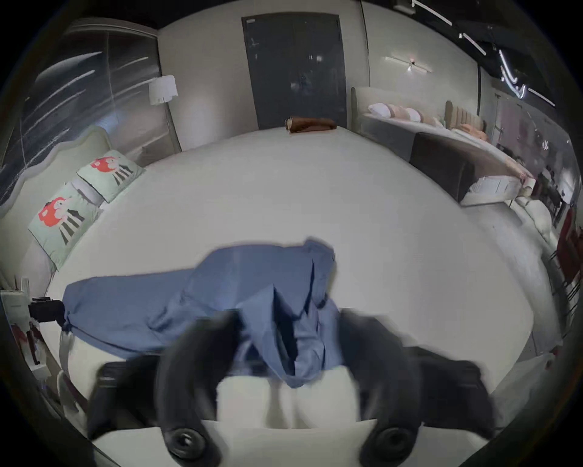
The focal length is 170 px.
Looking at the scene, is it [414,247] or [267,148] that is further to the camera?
[267,148]

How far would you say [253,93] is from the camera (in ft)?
6.51

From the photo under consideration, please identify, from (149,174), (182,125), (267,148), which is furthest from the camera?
(182,125)

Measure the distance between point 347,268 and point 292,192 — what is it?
216 mm

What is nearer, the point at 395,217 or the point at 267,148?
the point at 395,217

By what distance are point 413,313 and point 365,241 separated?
12.7 cm

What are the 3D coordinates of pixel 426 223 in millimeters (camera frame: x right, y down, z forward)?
(256, -21, 264)

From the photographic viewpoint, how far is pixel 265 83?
1898 millimetres

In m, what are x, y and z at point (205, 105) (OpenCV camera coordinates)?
(-1.309, -1.962, 1.939)

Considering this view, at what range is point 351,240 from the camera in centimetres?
25.2

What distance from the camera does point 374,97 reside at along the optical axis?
6.316 ft

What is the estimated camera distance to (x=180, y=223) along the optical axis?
0.33 metres

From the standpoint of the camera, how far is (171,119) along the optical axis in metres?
1.91

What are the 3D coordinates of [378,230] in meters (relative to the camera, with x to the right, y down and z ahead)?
(0.142, -0.006, 0.261)

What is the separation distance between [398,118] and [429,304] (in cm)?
276.9

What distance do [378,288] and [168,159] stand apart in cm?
145.9

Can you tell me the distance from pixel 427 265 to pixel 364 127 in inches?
105.72

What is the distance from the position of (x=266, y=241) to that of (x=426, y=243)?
10.37 inches

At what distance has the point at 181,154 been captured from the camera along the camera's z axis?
3.324ft

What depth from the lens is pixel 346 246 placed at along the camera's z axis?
0.801ft

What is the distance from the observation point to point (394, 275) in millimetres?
200

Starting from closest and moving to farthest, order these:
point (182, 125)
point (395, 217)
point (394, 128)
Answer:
point (395, 217), point (394, 128), point (182, 125)
